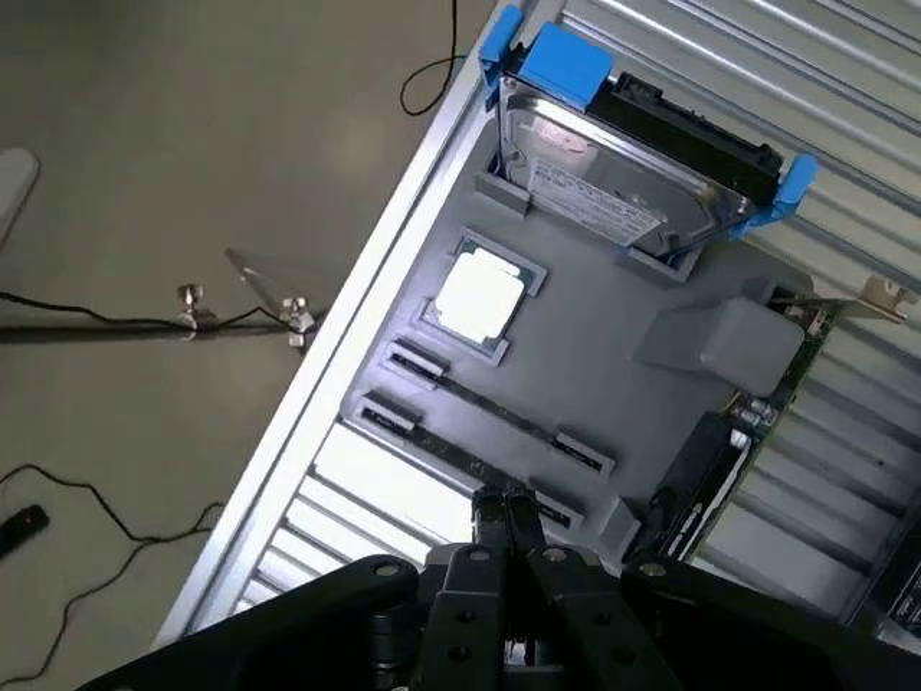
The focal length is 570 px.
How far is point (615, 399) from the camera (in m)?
0.336
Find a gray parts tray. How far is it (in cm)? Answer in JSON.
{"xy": [551, 403], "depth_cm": 33.9}
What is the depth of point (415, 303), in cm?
34.3
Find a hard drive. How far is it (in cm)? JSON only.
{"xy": [635, 169], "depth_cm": 19.9}
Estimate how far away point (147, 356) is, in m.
1.248
